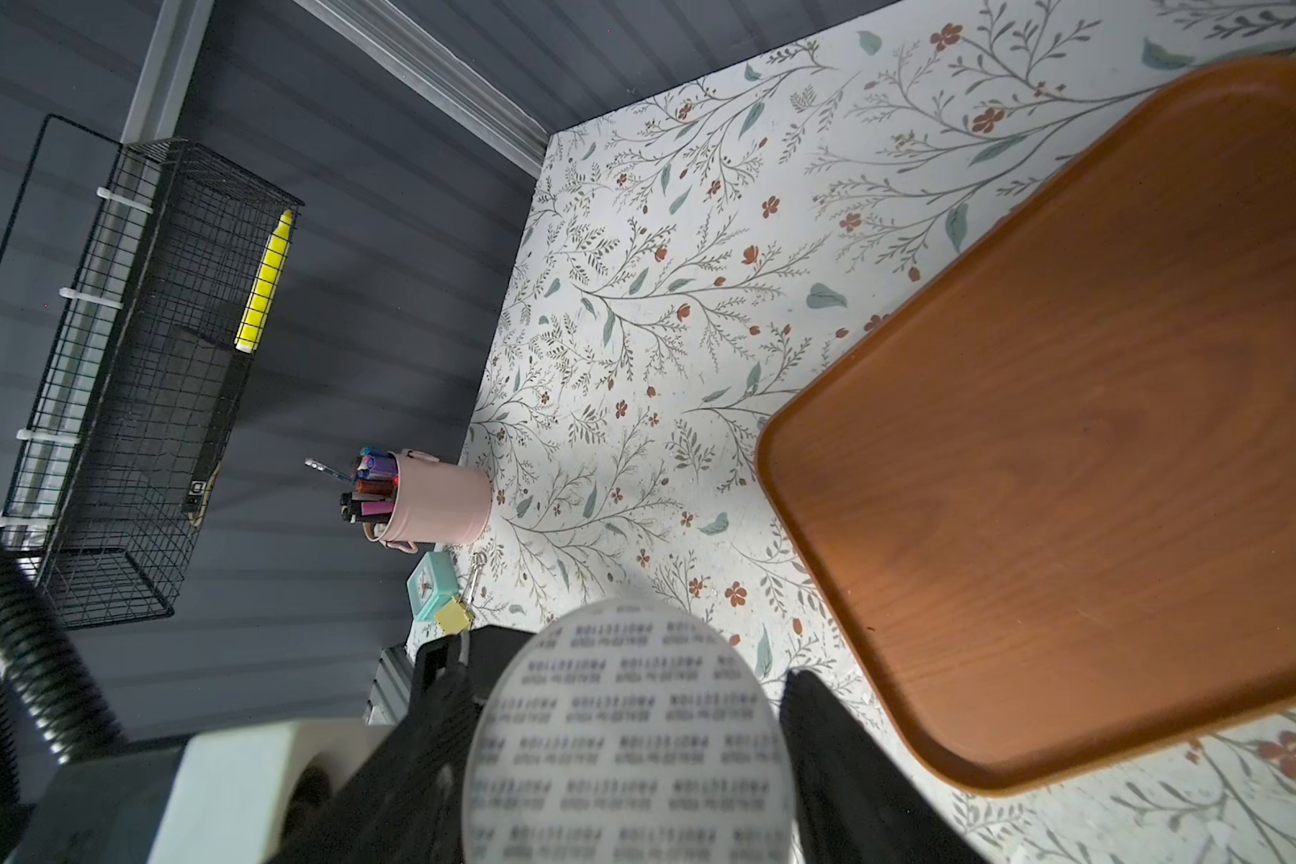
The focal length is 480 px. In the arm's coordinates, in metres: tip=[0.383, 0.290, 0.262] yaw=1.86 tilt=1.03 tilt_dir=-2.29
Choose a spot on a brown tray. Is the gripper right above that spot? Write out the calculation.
Brown tray: pixel (1055, 478)
Going straight down, the gripper lands at: (636, 700)
Error right in the picture ≈ 0.071 m
Error up in the picture ≈ 0.077 m
Picture right, in the arm's axes = (cos(yaw), sin(yaw)) = (cos(1.86), sin(1.86)) = (-0.285, 0.958)
Picture up, in the arm's axes = (-sin(yaw), cos(yaw)) = (-0.958, -0.285)
Move = error right × picture right + error up × picture up = 0.071 × (-0.285, 0.958) + 0.077 × (-0.958, -0.285) = (-0.094, 0.046) m
Goal = tip + move = (0.383, 0.290) + (-0.094, 0.046) = (0.289, 0.336) m
Length of the move = √((-0.094)² + 0.046²) = 0.105 m
Lined up (within 0.02 m)? 0.105 ≥ 0.02, so no
